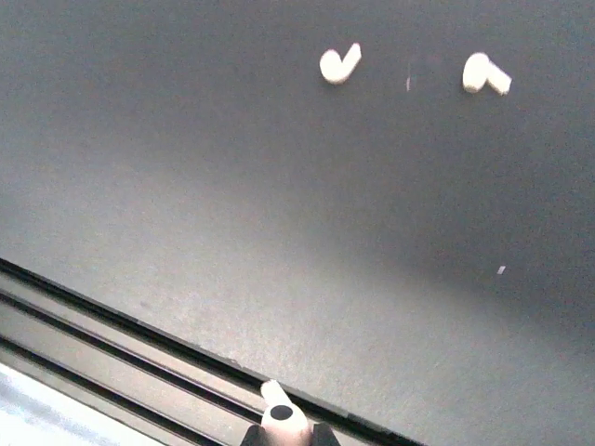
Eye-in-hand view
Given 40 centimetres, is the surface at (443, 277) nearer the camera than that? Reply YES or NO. YES.
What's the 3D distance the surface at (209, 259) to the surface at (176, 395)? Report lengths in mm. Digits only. 95
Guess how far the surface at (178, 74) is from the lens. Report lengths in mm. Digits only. 298
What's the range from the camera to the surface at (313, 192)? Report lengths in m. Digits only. 0.280
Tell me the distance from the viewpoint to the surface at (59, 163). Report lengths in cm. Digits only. 29.8
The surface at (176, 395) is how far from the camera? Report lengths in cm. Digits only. 27.0
